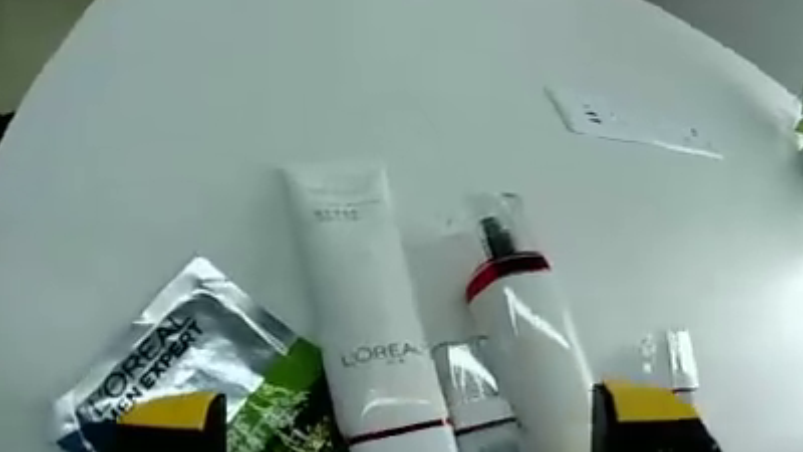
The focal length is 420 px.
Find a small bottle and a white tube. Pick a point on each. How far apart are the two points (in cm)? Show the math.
Small bottle: at (518, 310), depth ≈ 18.1 cm
White tube: at (386, 390), depth ≈ 15.0 cm
Offset in the image plane ≈ 6.2 cm
Depth offset = 18.1 − 15.0 = 3.1 cm
Distance = √(offset in the image plane² + depth offset²) = √(6.2² + 3.1²) = 6.9 cm
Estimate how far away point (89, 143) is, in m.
0.207
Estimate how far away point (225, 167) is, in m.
0.228
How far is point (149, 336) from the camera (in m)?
0.157
